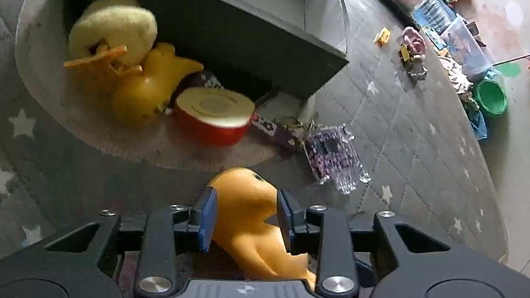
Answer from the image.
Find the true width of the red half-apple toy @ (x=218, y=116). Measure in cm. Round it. 5 cm.
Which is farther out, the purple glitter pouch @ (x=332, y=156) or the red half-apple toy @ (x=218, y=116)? The purple glitter pouch.
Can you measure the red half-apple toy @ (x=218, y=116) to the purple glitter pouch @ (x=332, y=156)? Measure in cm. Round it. 11 cm.
